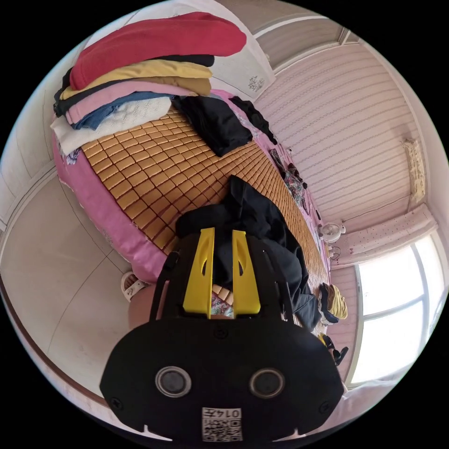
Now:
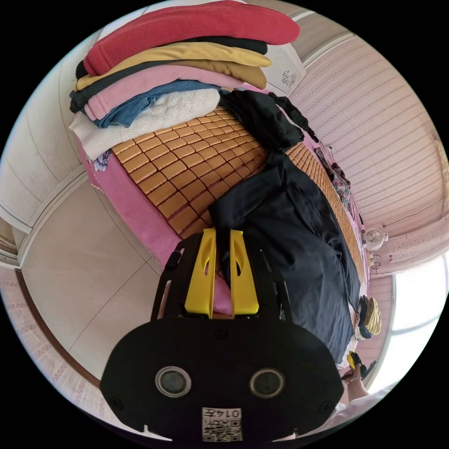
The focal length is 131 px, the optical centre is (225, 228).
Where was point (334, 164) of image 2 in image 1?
[290, 164]
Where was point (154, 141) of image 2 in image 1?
[113, 141]
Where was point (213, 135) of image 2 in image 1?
[162, 135]
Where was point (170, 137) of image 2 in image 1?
[125, 138]
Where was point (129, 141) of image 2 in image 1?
[94, 140]
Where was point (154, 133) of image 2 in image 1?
[113, 134]
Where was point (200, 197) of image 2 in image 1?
[142, 184]
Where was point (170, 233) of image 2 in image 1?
[118, 210]
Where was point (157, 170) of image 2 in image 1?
[112, 164]
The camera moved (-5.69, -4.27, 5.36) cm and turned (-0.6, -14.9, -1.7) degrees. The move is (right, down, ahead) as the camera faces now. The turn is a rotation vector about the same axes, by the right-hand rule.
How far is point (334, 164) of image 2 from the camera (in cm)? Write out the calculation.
Match in image 1: (290, 164)
Lens distortion: too large to triangulate
Depth by eye ~ 84.5 cm
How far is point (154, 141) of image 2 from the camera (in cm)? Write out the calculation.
Match in image 1: (113, 141)
Lens distortion: too large to triangulate
Depth by eye ~ 17.4 cm
